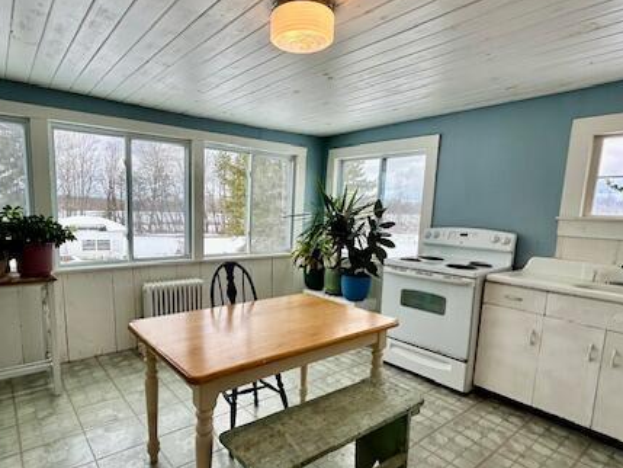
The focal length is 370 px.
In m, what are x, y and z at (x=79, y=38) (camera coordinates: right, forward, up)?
(-1.23, 1.94, 1.02)

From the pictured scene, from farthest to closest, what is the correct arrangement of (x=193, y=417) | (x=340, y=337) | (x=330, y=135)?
(x=330, y=135) → (x=193, y=417) → (x=340, y=337)

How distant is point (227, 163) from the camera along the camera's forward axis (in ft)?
13.0

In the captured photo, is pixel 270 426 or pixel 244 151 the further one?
pixel 244 151

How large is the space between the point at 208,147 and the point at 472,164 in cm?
249

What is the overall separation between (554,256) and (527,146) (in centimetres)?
87

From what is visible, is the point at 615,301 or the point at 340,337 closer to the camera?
the point at 340,337

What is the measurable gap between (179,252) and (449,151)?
2741 millimetres

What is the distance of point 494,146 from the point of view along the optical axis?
328 cm

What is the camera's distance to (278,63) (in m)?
2.29

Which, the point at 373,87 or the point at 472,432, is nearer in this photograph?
the point at 472,432

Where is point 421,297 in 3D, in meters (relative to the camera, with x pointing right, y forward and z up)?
(0.87, 3.06, -0.53)

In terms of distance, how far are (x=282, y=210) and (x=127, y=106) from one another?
1994 millimetres

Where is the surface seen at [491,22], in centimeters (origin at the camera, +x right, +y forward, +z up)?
(79, 184, 94)

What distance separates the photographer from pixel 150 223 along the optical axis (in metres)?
3.45

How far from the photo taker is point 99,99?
120 inches

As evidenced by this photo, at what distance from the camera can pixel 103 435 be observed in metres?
2.03

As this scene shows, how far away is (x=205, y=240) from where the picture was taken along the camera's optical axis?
3793 millimetres

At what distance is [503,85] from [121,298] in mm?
3472

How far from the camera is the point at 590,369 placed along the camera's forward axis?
236 cm

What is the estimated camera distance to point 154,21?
5.74 ft

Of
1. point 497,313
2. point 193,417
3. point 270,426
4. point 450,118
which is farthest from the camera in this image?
point 450,118

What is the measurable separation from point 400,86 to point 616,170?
158 cm
